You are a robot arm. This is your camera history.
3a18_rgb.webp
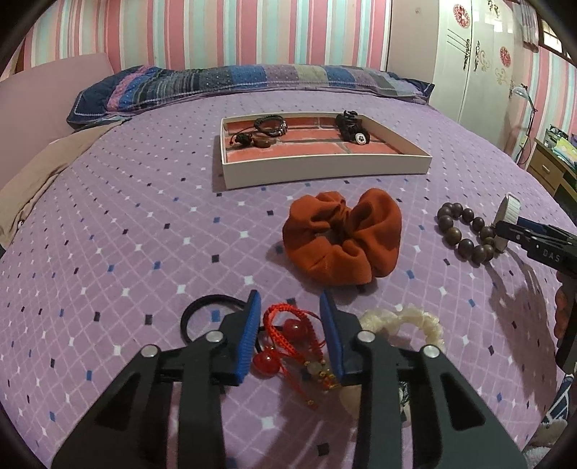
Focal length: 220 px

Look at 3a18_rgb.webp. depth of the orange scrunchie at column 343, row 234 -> ~167 mm.
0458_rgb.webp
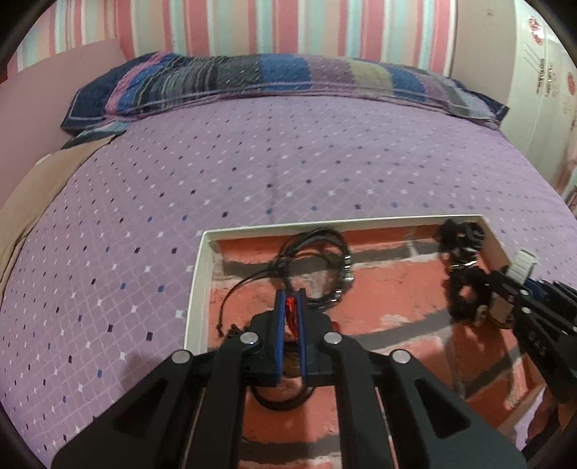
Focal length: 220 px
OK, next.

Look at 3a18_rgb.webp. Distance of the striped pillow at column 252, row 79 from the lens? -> ~862 mm.
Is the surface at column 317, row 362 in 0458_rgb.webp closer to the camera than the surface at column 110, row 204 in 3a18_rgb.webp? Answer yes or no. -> Yes.
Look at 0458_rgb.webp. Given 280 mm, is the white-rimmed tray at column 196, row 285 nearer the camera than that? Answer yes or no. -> Yes.
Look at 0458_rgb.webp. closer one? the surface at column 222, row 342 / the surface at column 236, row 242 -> The surface at column 222, row 342.
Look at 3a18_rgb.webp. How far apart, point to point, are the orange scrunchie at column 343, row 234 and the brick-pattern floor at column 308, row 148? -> ~242 mm.
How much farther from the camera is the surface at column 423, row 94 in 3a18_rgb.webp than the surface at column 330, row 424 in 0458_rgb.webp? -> 966 mm.
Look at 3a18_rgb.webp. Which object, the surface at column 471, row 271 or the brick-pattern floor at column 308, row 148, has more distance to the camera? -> The brick-pattern floor at column 308, row 148.
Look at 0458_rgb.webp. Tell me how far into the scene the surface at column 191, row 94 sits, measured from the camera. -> ~613 mm.
